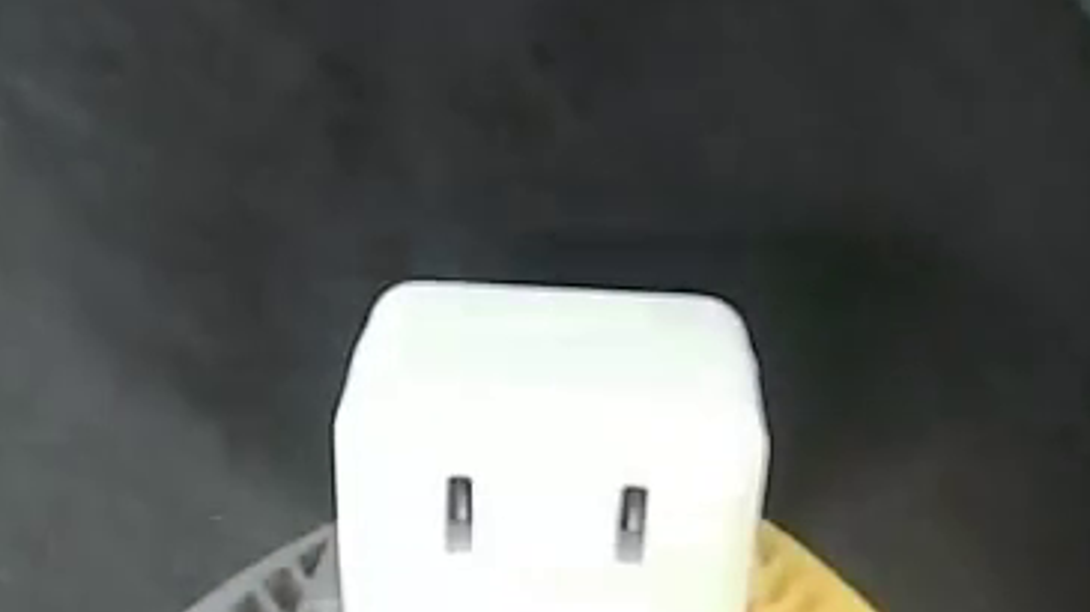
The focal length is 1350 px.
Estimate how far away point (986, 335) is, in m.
0.12
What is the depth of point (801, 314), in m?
0.12
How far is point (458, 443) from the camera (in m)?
0.10
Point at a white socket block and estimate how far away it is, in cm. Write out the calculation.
Location: (550, 452)
Endpoints: (343, 588), (745, 607)
Apparent span = √((745 − 343)² + (607 − 588)²) = 402 px
Real span ≈ 3.2 cm
Depth = focal length × real span / apparent span = 1350 × 3.2 / 402 = 10.7 cm
